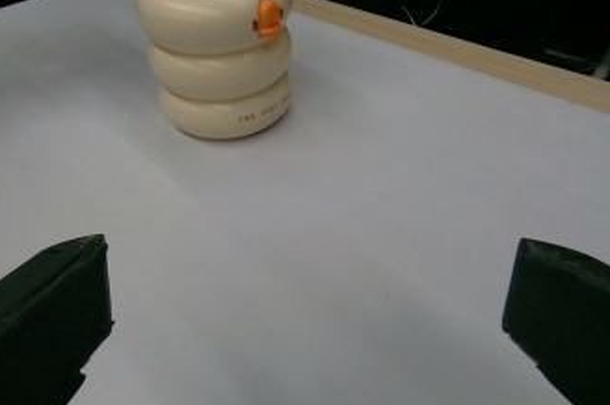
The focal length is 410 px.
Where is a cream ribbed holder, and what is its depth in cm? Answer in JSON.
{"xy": [218, 34], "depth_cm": 23.9}
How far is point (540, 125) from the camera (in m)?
0.291
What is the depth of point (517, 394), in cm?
16.5
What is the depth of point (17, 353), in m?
0.061
